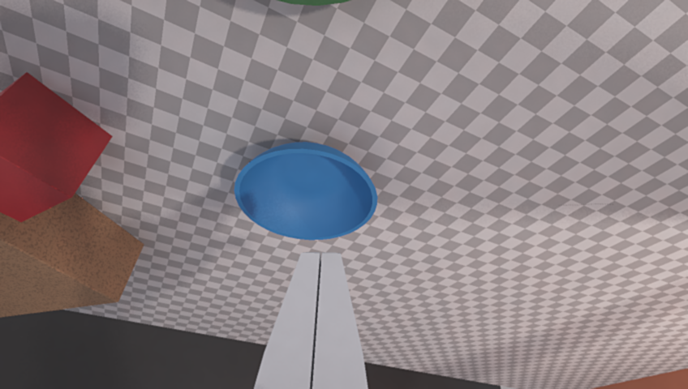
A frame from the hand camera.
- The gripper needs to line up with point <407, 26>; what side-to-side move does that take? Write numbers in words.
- three centimetres to the right
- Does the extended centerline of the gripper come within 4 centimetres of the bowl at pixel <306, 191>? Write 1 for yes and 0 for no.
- 0
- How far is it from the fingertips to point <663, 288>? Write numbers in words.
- thirty-nine centimetres
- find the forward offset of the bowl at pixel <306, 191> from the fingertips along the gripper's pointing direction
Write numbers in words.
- nine centimetres
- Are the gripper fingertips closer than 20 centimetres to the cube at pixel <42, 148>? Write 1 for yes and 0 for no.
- 1
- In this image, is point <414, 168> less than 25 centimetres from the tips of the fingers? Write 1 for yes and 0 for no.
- 1
